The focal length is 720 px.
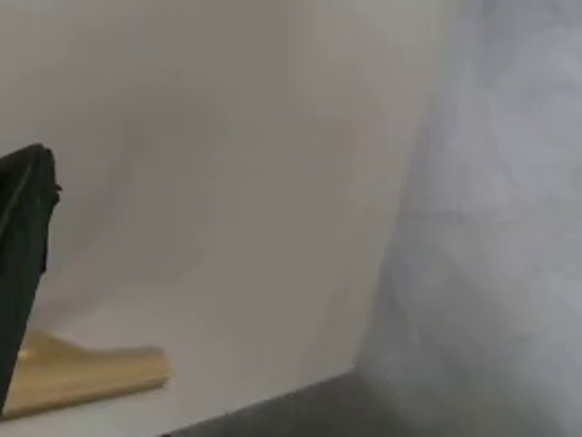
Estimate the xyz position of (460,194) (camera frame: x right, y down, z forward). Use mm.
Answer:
(166, -25, 714)

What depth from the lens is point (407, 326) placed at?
0.72 meters

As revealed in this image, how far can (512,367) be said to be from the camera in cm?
68.5

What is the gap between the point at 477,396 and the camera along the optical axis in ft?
2.27

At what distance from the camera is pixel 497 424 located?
26.95 inches

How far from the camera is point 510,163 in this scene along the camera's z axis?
2.302ft

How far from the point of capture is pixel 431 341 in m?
0.71

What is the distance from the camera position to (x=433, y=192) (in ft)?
2.37

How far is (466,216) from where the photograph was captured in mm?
709

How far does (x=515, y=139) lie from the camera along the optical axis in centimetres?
70.3

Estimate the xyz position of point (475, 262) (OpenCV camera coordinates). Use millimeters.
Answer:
(178, 42, 703)
